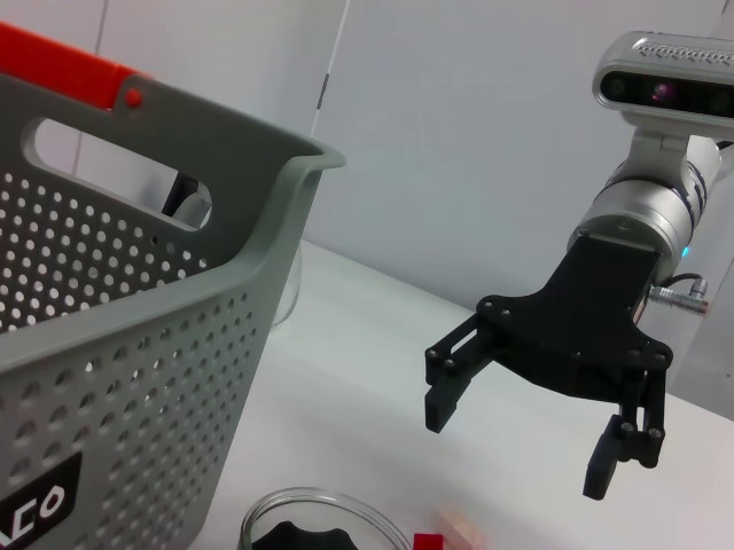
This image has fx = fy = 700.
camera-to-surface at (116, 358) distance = 186 mm
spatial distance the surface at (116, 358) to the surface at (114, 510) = 61 mm
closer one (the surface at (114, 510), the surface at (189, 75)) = The surface at (114, 510)
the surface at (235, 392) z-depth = 286 mm
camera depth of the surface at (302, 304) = 670 mm
